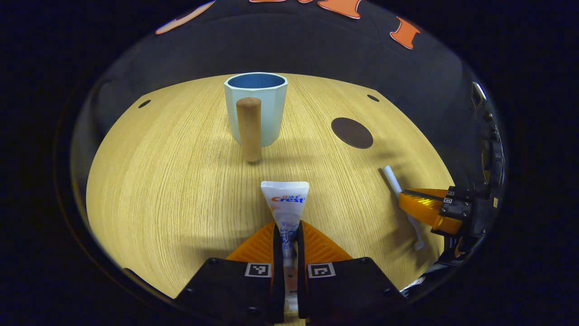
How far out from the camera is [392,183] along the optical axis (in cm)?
21.6

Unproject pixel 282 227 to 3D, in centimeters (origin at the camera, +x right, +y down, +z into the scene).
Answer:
(-0.6, 6.2, 11.7)

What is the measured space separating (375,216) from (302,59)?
601 millimetres

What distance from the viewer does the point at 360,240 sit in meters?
0.167

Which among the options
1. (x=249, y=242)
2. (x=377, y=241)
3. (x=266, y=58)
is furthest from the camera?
(x=266, y=58)

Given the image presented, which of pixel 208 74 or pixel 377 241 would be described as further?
pixel 208 74

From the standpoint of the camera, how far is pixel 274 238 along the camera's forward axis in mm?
107

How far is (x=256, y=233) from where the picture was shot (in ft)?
0.375

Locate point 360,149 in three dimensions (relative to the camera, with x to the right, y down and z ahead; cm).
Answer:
(15.0, -3.9, 27.6)

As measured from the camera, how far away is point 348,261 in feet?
0.214

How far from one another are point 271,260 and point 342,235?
0.133m

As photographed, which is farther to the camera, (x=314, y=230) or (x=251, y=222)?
(x=251, y=222)

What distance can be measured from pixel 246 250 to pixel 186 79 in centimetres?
70.2

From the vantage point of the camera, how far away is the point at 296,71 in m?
0.468

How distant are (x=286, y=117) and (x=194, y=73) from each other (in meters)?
0.499

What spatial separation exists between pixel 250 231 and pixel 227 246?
41mm

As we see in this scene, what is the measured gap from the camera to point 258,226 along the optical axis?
166 mm

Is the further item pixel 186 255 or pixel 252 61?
pixel 252 61

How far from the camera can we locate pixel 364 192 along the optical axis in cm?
21.6

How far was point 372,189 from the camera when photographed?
0.221m

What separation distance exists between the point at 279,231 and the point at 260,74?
246 mm

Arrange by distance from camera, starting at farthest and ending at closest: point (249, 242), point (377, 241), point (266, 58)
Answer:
point (266, 58)
point (377, 241)
point (249, 242)

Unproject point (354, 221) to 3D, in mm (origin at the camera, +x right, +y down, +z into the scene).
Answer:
(98, 94, 185)
